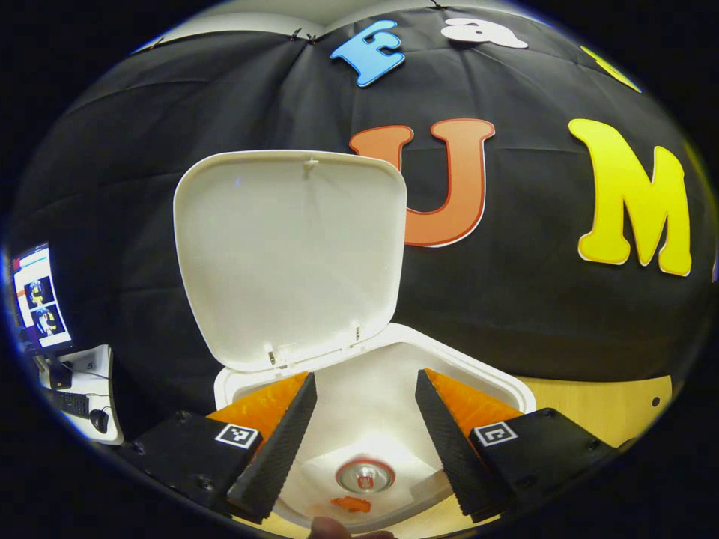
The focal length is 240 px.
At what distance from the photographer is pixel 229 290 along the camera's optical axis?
0.154m

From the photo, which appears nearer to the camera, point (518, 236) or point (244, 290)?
point (244, 290)

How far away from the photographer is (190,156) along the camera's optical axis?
1.518ft

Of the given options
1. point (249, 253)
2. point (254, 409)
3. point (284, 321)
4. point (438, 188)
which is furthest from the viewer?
point (438, 188)

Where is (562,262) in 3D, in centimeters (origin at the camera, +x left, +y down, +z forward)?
(-35.5, -1.8, 30.8)

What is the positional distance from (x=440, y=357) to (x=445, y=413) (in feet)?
0.391

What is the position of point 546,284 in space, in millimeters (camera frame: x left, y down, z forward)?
(-335, 27, 335)

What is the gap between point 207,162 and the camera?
11.6 centimetres

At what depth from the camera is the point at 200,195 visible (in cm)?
12.1

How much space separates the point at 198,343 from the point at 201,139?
0.678 meters

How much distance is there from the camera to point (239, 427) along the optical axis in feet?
0.217

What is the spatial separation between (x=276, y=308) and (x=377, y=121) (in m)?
0.519

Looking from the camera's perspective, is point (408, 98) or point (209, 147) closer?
point (408, 98)

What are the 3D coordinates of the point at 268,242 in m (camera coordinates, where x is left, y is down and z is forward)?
(0.066, -0.023, 0.163)

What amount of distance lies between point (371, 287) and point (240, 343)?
0.452 ft

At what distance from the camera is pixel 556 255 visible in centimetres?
31.4

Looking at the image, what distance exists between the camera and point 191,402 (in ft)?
1.892

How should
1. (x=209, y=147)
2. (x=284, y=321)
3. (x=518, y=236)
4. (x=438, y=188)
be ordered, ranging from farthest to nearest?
(x=209, y=147)
(x=438, y=188)
(x=518, y=236)
(x=284, y=321)

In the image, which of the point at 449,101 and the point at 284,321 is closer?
the point at 284,321

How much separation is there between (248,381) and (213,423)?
0.360 ft

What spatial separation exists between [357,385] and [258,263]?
0.619 feet

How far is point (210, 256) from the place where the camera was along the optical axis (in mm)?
139

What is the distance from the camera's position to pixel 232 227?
143mm
